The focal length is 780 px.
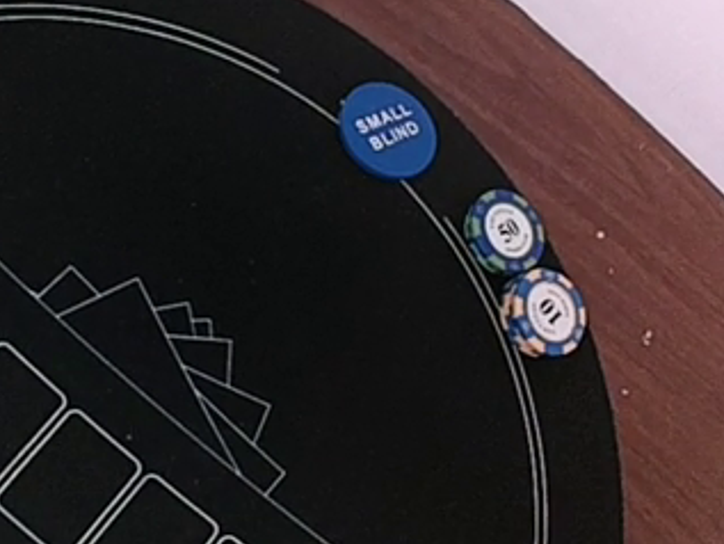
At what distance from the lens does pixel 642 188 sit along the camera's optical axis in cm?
42.0

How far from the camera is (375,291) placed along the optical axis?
32.5 centimetres

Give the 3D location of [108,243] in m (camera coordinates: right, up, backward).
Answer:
(-0.096, 0.010, -0.283)

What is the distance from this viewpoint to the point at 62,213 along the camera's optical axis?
0.28 meters

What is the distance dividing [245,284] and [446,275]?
0.302 ft

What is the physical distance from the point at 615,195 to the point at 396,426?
0.19 meters

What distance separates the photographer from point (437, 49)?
0.39 metres

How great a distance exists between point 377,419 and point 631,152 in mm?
229

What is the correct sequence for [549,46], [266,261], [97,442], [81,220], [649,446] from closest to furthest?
[97,442] < [81,220] < [266,261] < [649,446] < [549,46]

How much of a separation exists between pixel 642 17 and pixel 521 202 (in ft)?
0.47

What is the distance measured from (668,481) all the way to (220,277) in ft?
0.79

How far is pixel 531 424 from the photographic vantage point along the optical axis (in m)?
0.34

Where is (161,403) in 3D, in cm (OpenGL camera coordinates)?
(-7.3, -4.8, -27.3)

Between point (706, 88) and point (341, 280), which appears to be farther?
point (706, 88)

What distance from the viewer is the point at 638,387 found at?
14.61 inches

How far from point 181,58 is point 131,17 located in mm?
30

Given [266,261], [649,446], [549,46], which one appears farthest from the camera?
[549,46]

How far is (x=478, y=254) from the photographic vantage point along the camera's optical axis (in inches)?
13.62

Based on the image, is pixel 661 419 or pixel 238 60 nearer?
pixel 238 60

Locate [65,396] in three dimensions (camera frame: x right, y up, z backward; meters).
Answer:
(-0.105, -0.045, -0.259)

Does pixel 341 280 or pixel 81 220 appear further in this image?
pixel 341 280

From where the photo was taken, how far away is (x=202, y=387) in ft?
0.92

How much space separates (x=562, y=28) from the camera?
1.410ft
